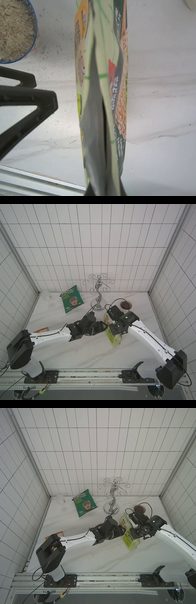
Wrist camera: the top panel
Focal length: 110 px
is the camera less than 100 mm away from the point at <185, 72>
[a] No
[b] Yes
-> [a] No
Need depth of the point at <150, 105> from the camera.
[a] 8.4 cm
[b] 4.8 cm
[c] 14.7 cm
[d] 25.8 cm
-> [d] 25.8 cm
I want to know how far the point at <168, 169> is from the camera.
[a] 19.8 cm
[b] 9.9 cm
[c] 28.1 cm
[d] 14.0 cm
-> [c] 28.1 cm
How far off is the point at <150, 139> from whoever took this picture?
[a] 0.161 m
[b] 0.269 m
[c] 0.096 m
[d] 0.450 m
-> [b] 0.269 m
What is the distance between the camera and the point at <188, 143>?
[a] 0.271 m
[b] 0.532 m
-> [a] 0.271 m
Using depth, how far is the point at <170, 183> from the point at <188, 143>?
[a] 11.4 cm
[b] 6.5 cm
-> [a] 11.4 cm
